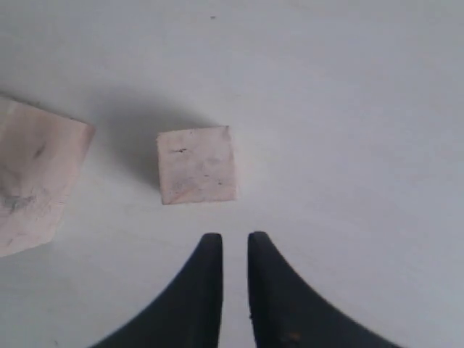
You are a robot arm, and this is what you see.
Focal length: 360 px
How wide must the gripper open to fit around the smallest tan cube in cm?
=> Around 3.9 cm.
